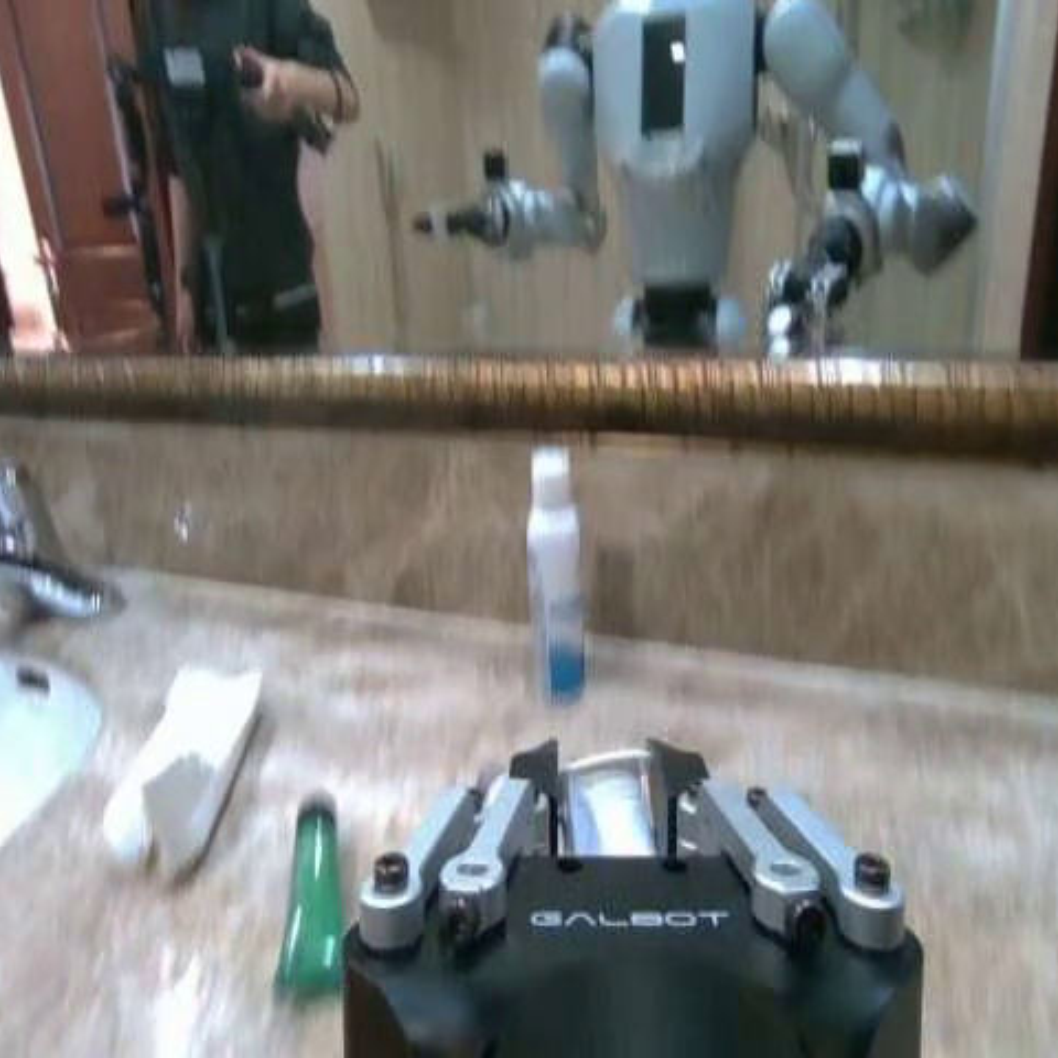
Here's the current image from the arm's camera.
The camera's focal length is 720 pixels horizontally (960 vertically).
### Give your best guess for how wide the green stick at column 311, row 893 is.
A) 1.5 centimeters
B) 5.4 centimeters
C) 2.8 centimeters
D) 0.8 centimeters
C)

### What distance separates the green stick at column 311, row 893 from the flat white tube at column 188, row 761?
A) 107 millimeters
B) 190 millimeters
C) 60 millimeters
A)

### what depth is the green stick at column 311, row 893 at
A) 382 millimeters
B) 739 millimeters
A)

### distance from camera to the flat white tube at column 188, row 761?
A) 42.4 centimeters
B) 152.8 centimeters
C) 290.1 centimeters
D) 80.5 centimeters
A)

